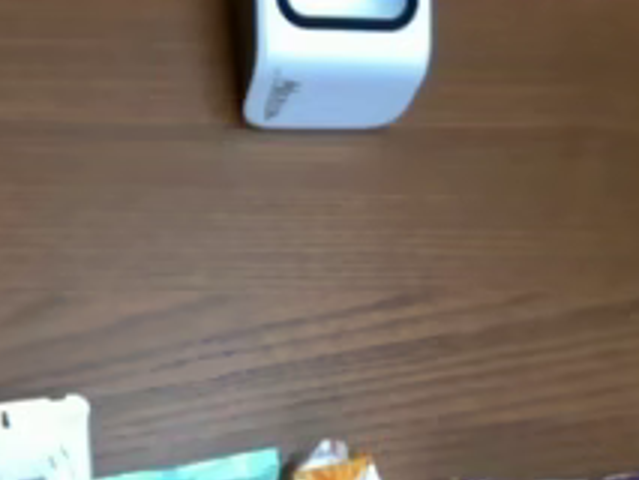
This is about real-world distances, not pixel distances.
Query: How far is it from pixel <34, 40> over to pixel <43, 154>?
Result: ~6.4 centimetres.
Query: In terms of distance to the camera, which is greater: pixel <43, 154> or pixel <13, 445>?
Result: Pixel <43, 154>.
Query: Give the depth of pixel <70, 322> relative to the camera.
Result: ~46.1 centimetres.
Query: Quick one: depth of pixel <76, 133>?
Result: ~49.6 centimetres.
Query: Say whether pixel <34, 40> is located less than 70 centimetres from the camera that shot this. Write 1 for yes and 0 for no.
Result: 1
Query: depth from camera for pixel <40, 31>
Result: ~51.0 centimetres.
